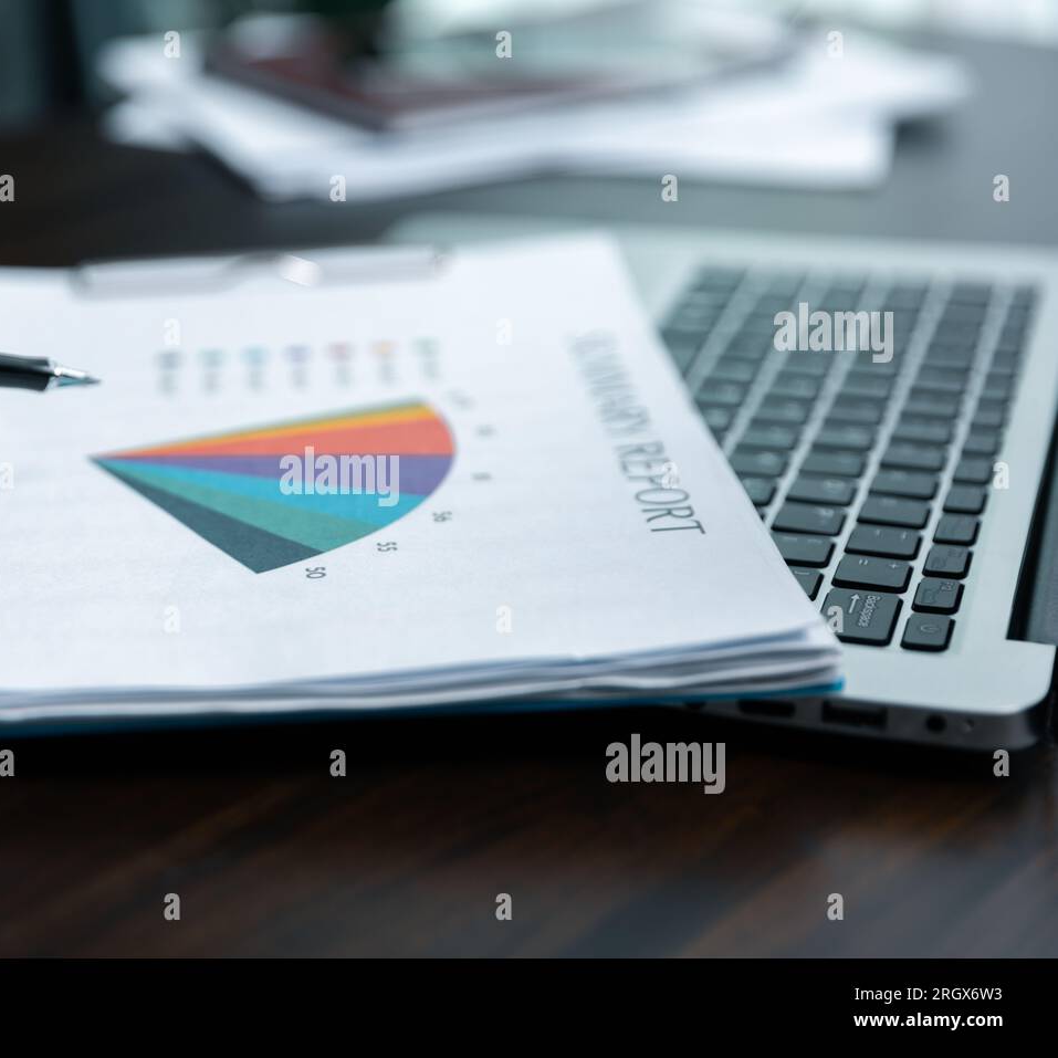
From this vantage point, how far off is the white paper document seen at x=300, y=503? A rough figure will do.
20 in

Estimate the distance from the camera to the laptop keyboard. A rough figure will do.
21 in

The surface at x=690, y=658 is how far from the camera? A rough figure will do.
17 in

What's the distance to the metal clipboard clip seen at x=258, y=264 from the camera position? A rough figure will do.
26 in

